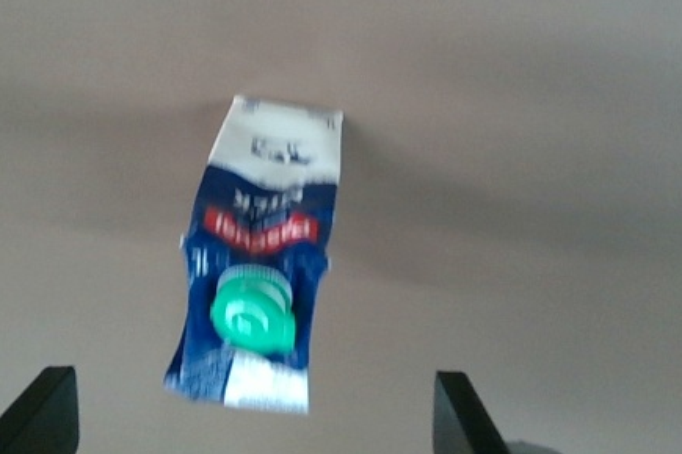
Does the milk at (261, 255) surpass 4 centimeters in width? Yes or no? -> yes
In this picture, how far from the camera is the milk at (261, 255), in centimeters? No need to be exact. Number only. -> 25
